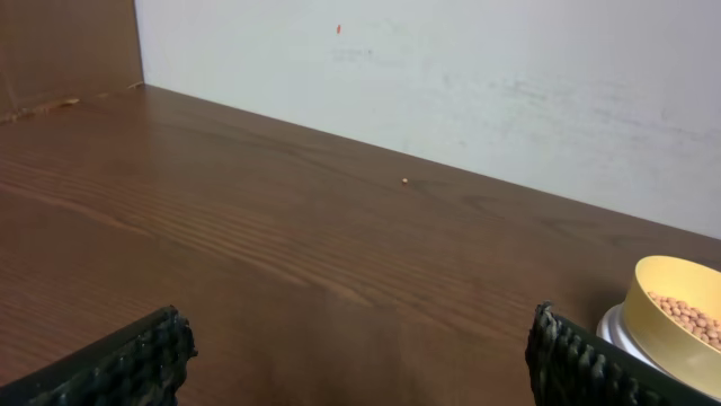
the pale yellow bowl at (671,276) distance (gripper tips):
0.344 m.
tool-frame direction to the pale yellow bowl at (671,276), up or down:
Down.
